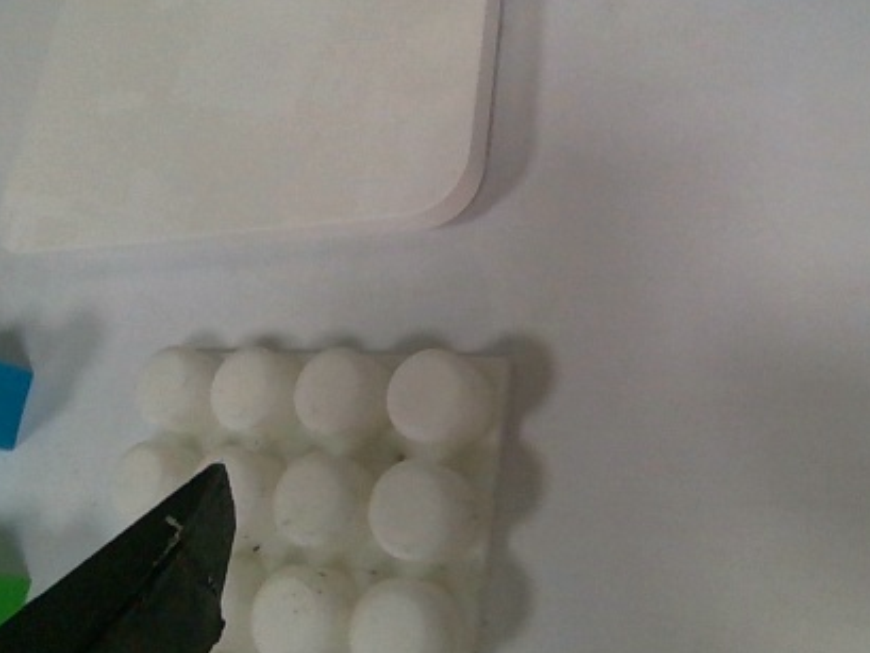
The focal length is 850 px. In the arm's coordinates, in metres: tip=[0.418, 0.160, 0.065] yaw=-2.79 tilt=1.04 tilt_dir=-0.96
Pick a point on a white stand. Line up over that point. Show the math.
White stand: at (290, 90)
Where the gripper would land: (727, 606)
Gap right in the picture ≈ -0.131 m
Gap up in the picture ≈ 0.176 m
Picture right, in the arm's axes = (cos(yaw), sin(yaw)) = (cos(-2.79), sin(-2.79)) = (-0.939, -0.344)
Picture up, in the arm's axes = (-sin(yaw), cos(yaw)) = (0.344, -0.939)
Move = gap right × picture right + gap up × picture up = -0.131 × (-0.939, -0.344) + 0.176 × (0.344, -0.939) = (0.184, -0.120) m
Goal = tip + move = (0.418, 0.160) + (0.184, -0.120) = (0.602, 0.040) m
Distance to move = √(0.184² + (-0.120)²) = 0.220 m
Lined up before the move (within 0.02 m)? 0.220 ≥ 0.02, so no
